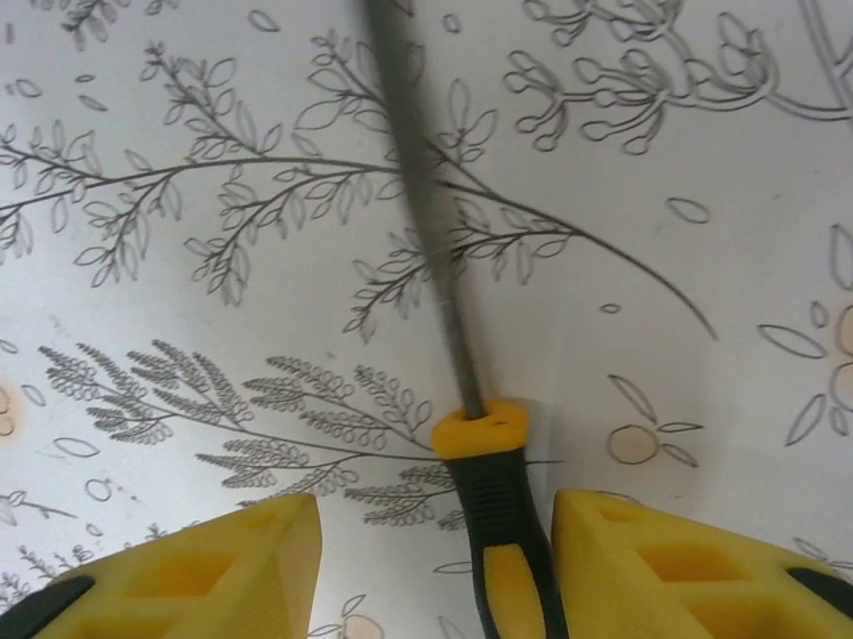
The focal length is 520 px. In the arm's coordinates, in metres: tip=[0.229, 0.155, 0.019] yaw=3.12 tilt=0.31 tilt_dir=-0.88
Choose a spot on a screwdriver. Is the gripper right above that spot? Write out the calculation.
Screwdriver: pixel (496, 521)
Going straight down, the gripper lands at: (445, 490)
Gap right in the picture ≈ 0.011 m
Gap up in the picture ≈ -0.001 m
Picture right, in the arm's axes = (cos(yaw), sin(yaw)) = (cos(3.12), sin(3.12)) = (-1.000, 0.022)
Picture up, in the arm's axes = (-sin(yaw), cos(yaw)) = (-0.022, -1.000)
Move = gap right · picture right + gap up · picture up = 0.011 · (-1.000, 0.022) + (-0.001) · (-0.022, -1.000) = (-0.011, 0.001) m
Target = tip + move = (0.229, 0.155) + (-0.011, 0.001) = (0.218, 0.156) m
Distance to move = √((-0.011)² + 0.001²) = 0.011 m
Lined up (within 0.02 m)? 0.011 < 0.02, so yes
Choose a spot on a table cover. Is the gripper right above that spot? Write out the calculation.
Table cover: pixel (201, 133)
Going straight down, the gripper lands at: (445, 490)
Gap right in the picture ≈ -0.044 m
Gap up in the picture ≈ 0.069 m
Picture right, in the arm's axes = (cos(yaw), sin(yaw)) = (cos(3.12), sin(3.12)) = (-1.000, 0.022)
Picture up, in the arm's axes = (-sin(yaw), cos(yaw)) = (-0.022, -1.000)
Move = gap right · picture right + gap up · picture up = -0.044 · (-1.000, 0.022) + 0.069 · (-0.022, -1.000) = (0.042, -0.070) m
Target = tip + move = (0.229, 0.155) + (0.042, -0.070) = (0.271, 0.085) m
Distance to move = √(0.042² + (-0.070)²) = 0.082 m
Lined up (within 0.02 m)? 0.082 ≥ 0.02, so no
